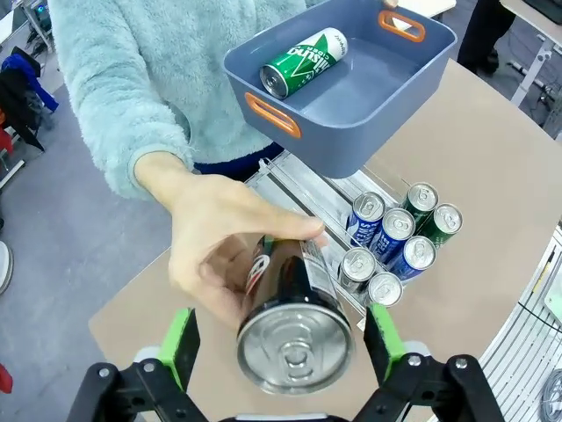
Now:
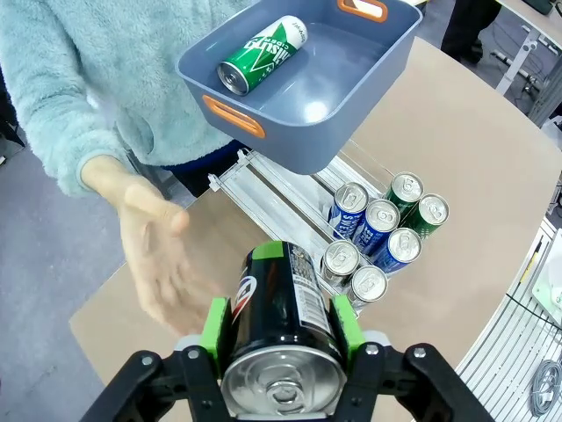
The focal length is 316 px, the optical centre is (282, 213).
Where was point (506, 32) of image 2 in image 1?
[521, 41]
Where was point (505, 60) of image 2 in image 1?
[521, 70]
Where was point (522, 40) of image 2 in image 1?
[537, 49]
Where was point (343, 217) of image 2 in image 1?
[361, 225]
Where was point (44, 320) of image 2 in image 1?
[59, 321]
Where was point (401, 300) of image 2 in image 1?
[416, 307]
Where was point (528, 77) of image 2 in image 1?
[543, 87]
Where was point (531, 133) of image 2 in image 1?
[546, 144]
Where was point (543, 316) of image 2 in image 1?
[555, 326]
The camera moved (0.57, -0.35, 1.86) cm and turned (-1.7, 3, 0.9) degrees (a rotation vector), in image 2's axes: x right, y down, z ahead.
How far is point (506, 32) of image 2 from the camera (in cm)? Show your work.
In image 1: (521, 41)
Lens distortion: too large to triangulate
Depth ~ 217.4 cm
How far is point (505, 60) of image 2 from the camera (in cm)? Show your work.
In image 1: (521, 70)
Lens distortion: too large to triangulate
Depth ~ 196.8 cm
